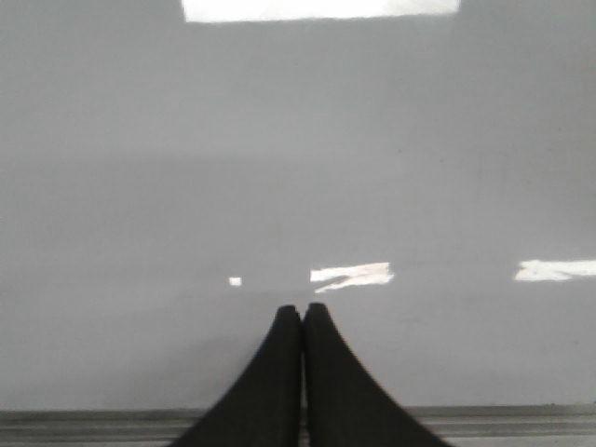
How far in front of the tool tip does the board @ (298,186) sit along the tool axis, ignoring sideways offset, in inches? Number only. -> 1.7
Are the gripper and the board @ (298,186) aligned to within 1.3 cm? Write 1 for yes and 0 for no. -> 0
